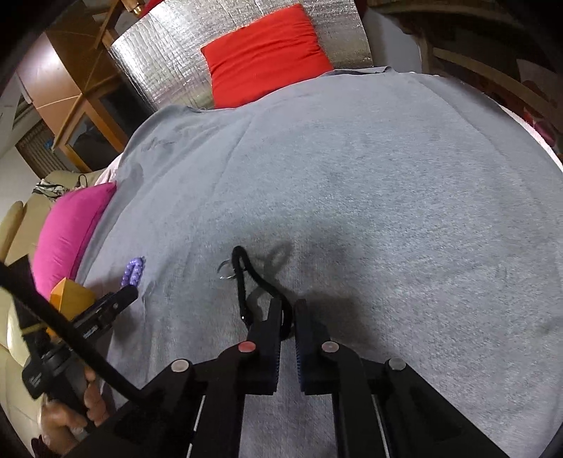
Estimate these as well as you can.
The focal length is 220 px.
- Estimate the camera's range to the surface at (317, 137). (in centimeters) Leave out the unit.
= 22.7
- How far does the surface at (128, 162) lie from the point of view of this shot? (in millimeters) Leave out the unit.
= 448
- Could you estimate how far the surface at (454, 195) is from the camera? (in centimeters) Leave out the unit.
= 12.9
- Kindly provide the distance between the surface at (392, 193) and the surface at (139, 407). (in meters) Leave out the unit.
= 0.194
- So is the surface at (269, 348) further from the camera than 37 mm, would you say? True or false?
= True.
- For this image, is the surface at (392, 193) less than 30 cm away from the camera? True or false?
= True.
